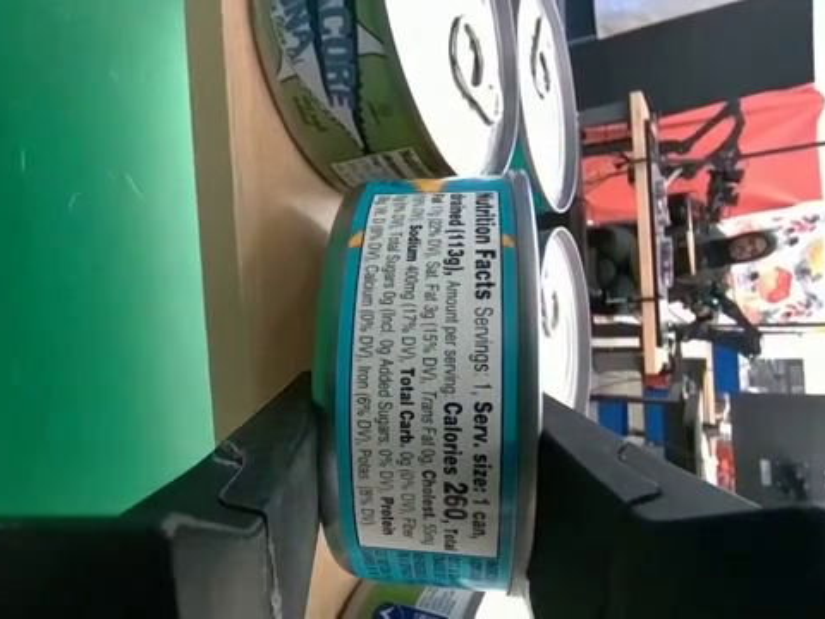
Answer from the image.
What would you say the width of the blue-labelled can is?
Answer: 3.3 cm.
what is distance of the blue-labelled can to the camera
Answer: 8.1 cm.
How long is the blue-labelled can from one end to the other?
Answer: 6.8 cm.
